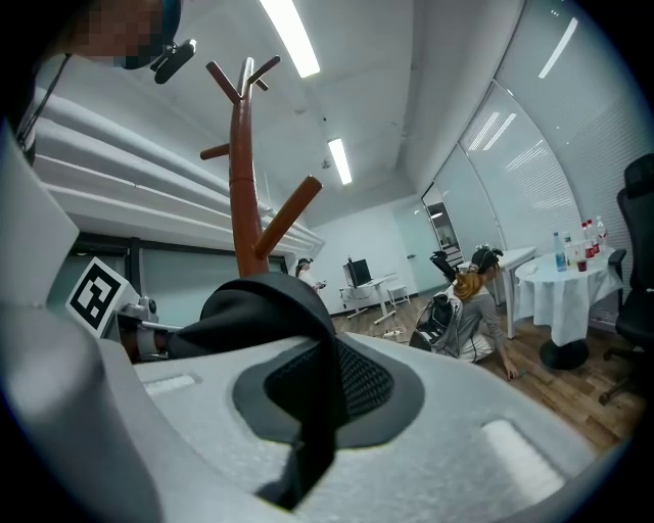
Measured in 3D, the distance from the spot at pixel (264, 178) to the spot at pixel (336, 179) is 1.9 meters.
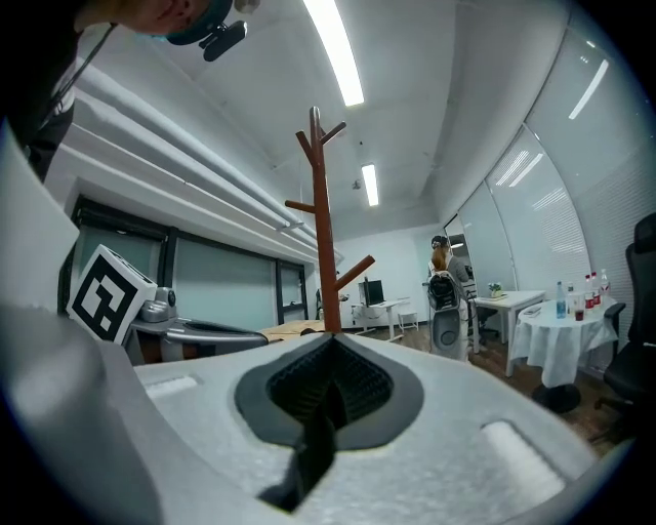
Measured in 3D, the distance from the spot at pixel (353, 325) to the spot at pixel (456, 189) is 4.1 meters.
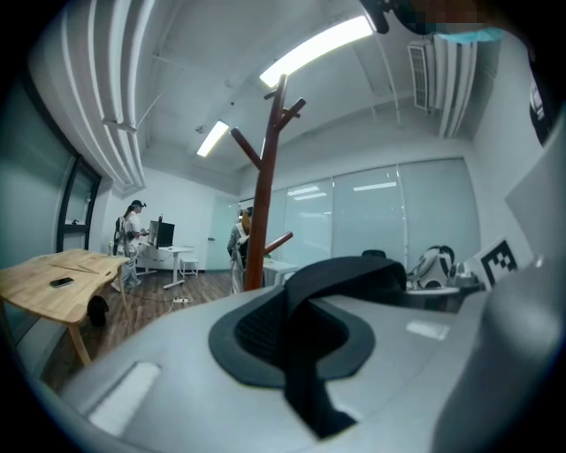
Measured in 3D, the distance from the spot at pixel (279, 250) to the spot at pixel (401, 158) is 2.9 meters.
